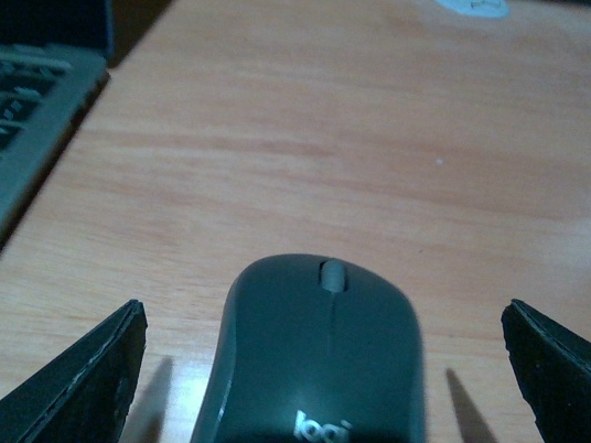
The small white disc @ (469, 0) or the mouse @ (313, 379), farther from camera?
The small white disc
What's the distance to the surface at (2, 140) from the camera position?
17.7 centimetres
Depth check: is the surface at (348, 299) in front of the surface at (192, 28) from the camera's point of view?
Yes
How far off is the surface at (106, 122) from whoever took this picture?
21.1 centimetres
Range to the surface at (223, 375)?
9.9 centimetres
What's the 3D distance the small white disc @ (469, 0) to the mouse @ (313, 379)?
42.1 centimetres
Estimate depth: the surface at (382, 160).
21.6 centimetres
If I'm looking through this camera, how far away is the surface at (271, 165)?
20.2 centimetres
